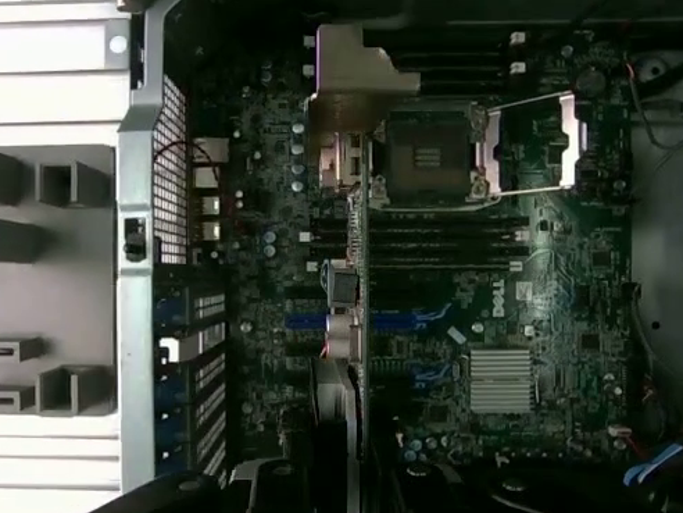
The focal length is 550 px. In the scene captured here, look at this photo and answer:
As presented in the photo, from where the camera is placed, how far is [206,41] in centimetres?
33.5

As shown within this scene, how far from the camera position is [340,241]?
0.392 metres

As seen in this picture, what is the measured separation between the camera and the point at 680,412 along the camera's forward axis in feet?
1.284

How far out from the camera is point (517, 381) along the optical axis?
38.9 cm

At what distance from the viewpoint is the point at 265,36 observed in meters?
0.400

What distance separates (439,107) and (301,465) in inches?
13.05

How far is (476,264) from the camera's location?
39.4cm

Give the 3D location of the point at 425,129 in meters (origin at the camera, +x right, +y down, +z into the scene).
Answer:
(0.059, -0.090, 0.396)

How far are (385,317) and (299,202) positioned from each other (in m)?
0.103

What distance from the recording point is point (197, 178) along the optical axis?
0.368 meters

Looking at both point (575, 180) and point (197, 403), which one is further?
point (575, 180)

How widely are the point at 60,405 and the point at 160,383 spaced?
160mm

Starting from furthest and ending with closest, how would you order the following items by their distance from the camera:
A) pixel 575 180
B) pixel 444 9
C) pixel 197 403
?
pixel 444 9 → pixel 575 180 → pixel 197 403

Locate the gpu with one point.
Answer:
[338,346]

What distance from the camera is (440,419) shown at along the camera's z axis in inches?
15.43

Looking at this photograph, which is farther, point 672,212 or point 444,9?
point 672,212

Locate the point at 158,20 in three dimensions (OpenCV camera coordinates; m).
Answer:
(-0.089, -0.115, 0.264)

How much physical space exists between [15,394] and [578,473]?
0.407 metres
